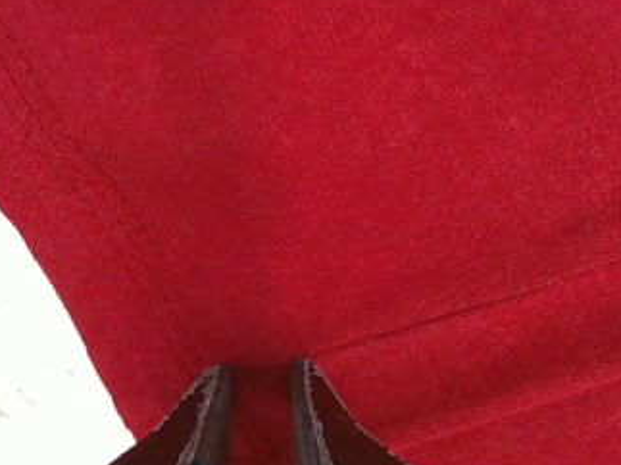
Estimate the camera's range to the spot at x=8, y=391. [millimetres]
161 millimetres
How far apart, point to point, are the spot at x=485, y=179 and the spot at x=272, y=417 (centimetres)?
6.3 centimetres
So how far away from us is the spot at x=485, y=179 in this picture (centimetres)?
13.4 centimetres
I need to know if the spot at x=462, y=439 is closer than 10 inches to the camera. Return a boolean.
True
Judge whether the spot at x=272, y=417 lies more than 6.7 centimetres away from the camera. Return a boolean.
True
